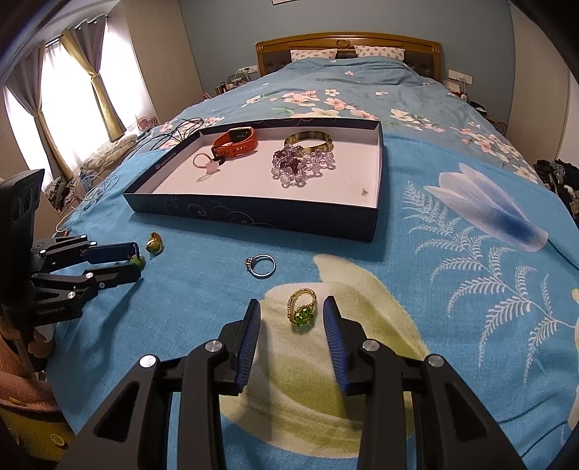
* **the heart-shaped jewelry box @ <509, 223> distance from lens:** heart-shaped jewelry box not visible
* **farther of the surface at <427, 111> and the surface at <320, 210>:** the surface at <427, 111>
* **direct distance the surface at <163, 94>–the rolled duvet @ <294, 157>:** not in the image
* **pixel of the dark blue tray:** <253, 217>
